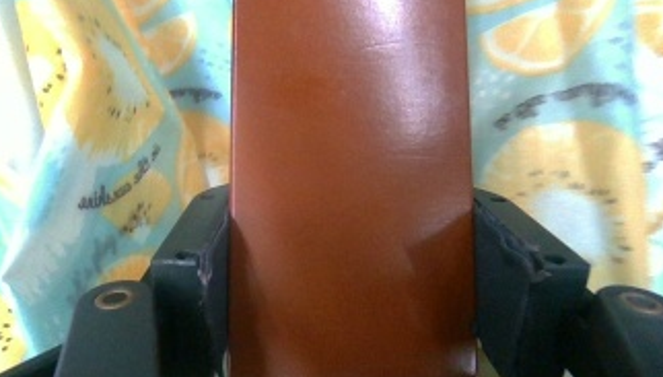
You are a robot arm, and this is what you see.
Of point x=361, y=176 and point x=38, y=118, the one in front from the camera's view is point x=361, y=176.
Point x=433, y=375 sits 8 cm from the camera.
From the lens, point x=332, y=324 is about 8 cm away.
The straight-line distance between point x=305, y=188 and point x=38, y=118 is 11 cm.
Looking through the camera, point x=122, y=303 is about 6 cm away.
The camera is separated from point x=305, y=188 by 8 cm.
